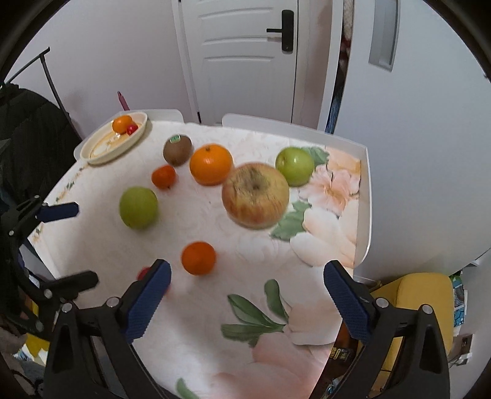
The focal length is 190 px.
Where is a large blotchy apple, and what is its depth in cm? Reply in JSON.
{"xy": [254, 191], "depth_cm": 17.9}
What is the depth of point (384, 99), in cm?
22.6
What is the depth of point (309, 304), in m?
0.16
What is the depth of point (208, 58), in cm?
93.2
